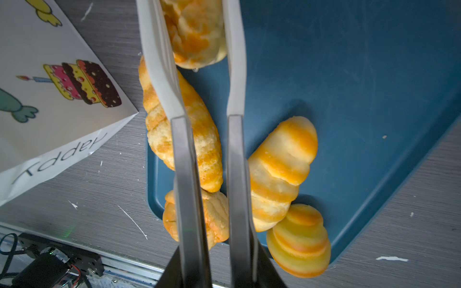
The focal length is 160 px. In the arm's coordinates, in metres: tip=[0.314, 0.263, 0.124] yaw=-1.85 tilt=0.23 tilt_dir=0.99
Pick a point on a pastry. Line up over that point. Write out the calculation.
Pastry: at (197, 42)
Where the gripper would land: (238, 155)
Gap right in the picture ≈ -0.021 m
Gap up in the picture ≈ 0.099 m
Picture right, in the arm's axes = (cos(yaw), sin(yaw)) = (cos(-1.85), sin(-1.85)) = (-0.276, -0.961)
Picture up, in the arm's axes = (-sin(yaw), cos(yaw)) = (0.961, -0.276)
Move = gap right × picture right + gap up × picture up = -0.021 × (-0.276, -0.961) + 0.099 × (0.961, -0.276) = (0.101, -0.007) m
Goal = tip + move = (0.314, 0.263) + (0.101, -0.007) = (0.415, 0.256) m
Distance to move = √(0.101² + (-0.007)²) = 0.101 m
Lined up before the move (within 0.02 m)? 0.101 ≥ 0.02, so no
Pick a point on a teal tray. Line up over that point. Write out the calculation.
Teal tray: at (349, 99)
Where the gripper would land: (238, 155)
Gap right in the picture ≈ 0.098 m
Gap up in the picture ≈ 0.064 m
Picture right, in the arm's axes = (cos(yaw), sin(yaw)) = (cos(-1.85), sin(-1.85)) = (-0.276, -0.961)
Picture up, in the arm's axes = (-sin(yaw), cos(yaw)) = (0.961, -0.276)
Move = gap right × picture right + gap up × picture up = 0.098 × (-0.276, -0.961) + 0.064 × (0.961, -0.276) = (0.034, -0.112) m
Goal = tip + move = (0.314, 0.263) + (0.034, -0.112) = (0.348, 0.151) m
Distance to move = √(0.034² + (-0.112)²) = 0.117 m
Lined up before the move (within 0.02 m)? 0.117 ≥ 0.02, so no
